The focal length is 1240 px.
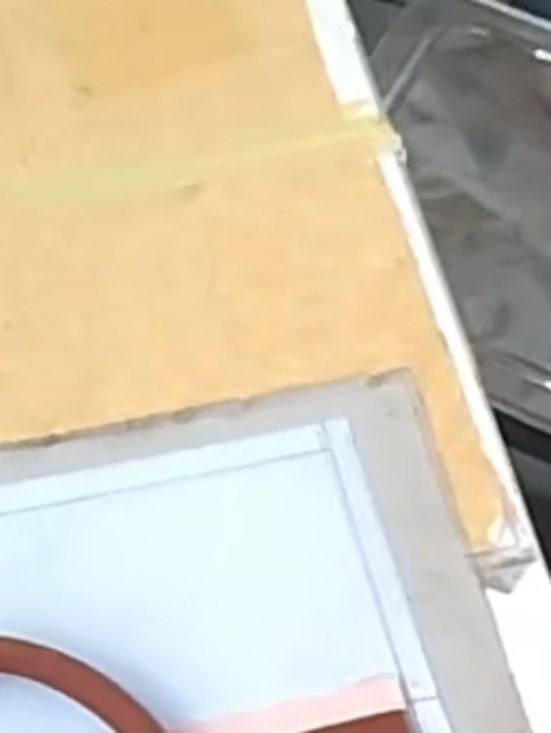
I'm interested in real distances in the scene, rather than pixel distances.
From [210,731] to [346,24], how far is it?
0.279 m

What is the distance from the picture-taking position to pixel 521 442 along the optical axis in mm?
669

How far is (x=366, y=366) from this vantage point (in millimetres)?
406

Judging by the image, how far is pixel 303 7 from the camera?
1.634ft

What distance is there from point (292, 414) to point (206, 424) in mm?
27

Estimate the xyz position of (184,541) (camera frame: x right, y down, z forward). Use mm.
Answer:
(-27, 52, 366)

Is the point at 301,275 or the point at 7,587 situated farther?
the point at 301,275

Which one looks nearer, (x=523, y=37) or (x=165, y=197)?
(x=165, y=197)

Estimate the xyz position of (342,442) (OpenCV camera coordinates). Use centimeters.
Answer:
(2.1, 2.4, 38.5)

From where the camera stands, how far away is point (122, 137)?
460mm

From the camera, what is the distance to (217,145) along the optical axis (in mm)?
455

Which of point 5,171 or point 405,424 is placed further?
point 5,171

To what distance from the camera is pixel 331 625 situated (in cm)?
35.4

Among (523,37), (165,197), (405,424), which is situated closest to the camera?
(405,424)

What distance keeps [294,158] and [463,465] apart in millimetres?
132

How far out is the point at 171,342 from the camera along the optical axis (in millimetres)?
407

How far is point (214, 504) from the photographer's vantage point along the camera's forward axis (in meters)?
0.373

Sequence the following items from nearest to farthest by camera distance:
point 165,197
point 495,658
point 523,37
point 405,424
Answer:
point 495,658 < point 405,424 < point 165,197 < point 523,37

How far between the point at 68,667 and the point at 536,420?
0.397 m

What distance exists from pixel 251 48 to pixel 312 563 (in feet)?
0.696

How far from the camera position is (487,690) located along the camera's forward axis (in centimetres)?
34.5

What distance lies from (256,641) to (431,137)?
0.469 m

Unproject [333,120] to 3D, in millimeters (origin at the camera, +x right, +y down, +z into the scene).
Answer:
(20, -87, 465)
